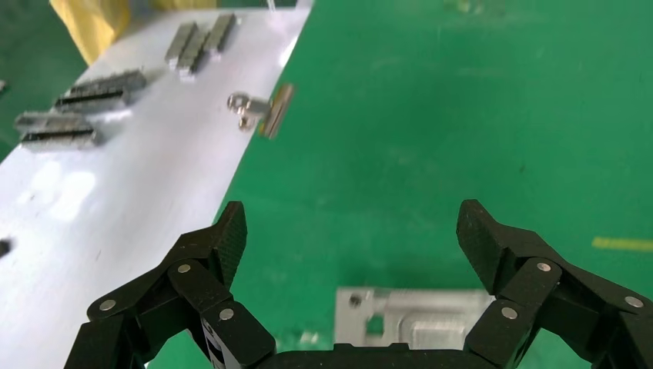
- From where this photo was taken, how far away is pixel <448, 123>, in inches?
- 12.8 in
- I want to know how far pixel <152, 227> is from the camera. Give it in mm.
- 435 mm
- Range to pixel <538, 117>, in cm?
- 31.6 cm
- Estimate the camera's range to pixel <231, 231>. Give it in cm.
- 13.5 cm
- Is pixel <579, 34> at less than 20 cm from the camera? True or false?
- false
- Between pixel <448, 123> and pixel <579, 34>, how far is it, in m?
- 0.200 m
